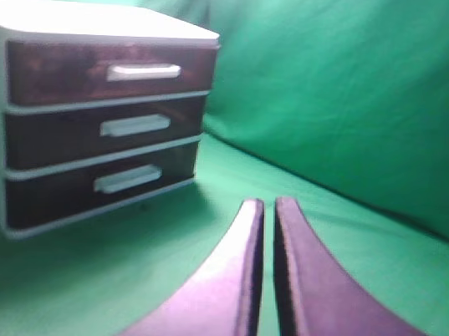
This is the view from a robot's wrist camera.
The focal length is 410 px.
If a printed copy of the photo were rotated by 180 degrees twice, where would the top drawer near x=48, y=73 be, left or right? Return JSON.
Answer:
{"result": "left"}
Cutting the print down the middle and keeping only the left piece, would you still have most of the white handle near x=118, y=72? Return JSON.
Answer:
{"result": "yes"}
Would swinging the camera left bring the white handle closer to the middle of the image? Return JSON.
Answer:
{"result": "yes"}
